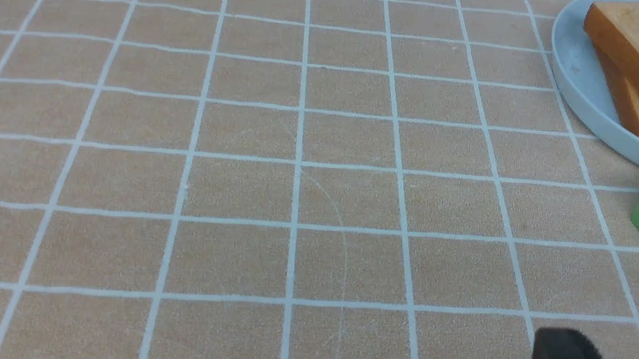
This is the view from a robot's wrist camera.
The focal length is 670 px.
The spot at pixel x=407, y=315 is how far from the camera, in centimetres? 24.6
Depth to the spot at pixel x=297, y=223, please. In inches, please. 10.8
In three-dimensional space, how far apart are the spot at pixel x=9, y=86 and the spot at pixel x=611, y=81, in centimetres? 30.0
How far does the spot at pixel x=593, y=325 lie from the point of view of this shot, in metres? 0.250
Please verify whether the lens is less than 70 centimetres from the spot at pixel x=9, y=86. yes
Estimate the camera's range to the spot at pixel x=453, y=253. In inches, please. 10.7
